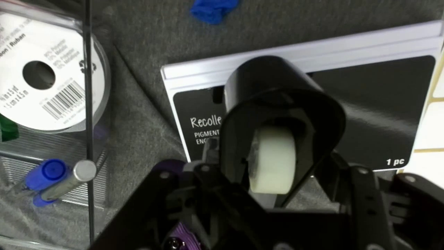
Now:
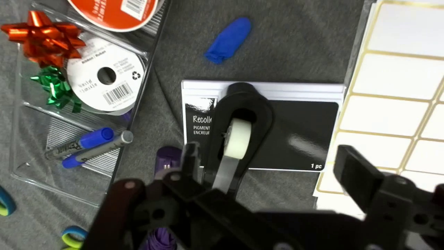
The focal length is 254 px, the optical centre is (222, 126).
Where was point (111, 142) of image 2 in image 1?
[64, 181]
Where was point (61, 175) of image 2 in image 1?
[41, 212]
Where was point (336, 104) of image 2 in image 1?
[432, 58]
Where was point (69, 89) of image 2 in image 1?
out of view
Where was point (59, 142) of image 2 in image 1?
[22, 174]
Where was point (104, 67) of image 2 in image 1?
[32, 62]
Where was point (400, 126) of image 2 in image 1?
out of view
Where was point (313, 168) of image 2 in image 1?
[390, 165]
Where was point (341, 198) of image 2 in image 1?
hidden
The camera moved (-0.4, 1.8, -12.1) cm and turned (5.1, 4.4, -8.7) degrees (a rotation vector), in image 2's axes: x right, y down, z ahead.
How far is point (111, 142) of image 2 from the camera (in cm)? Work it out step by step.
Match in image 1: (64, 181)
Lens distortion: small
Corrected for the turn = (64, 181) rotated by (-5.1, -4.4, 8.7) degrees = (23, 181)
Disparity in x = 23 - 111 = -88 px
Pixels from centre = 23 - 222 = -199 px
Depth = (focal length × move right - pixels from centre × move ahead) / disparity = (254 × (-0.4) - (-199) × (-12.1)) / (-88) = (-101.6 - 2407.9) / (-88) = -2509.5 / (-88) = 28.5 cm
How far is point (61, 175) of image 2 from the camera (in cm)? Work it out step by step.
Match in image 1: (41, 212)
Lens distortion: small
Corrected for the turn = (41, 212) rotated by (-5.1, -4.4, 8.7) degrees = (-11, 211)
Disparity in x = -11 - 61 = -72 px
Pixels from centre = -11 - 222 = -233 px
Depth = (focal length × move right - pixels from centre × move ahead) / disparity = (254 × (-0.4) - (-233) × (-12.1)) / (-72) = (-101.6 - 2819.3) / (-72) = -2920.9 / (-72) = 40.6 cm
